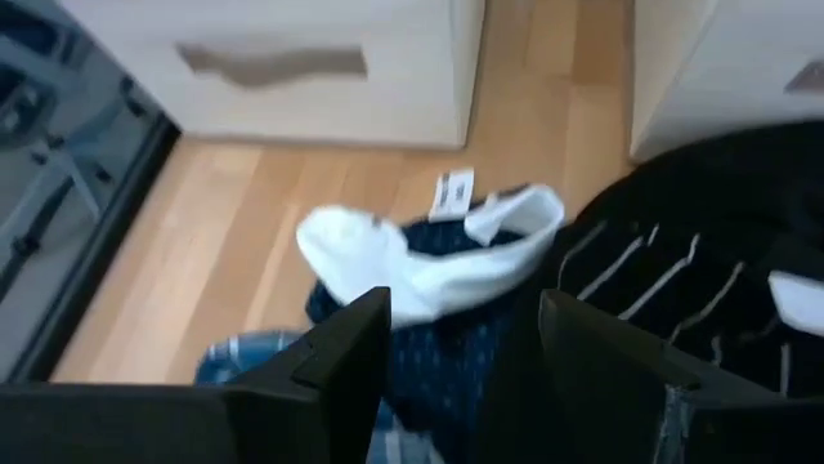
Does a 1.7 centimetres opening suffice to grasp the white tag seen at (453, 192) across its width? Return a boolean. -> false
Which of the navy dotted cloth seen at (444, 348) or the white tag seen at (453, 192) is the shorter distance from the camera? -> navy dotted cloth
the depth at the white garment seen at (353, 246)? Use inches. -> 12.6
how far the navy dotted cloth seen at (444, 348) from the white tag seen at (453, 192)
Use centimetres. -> 13.9
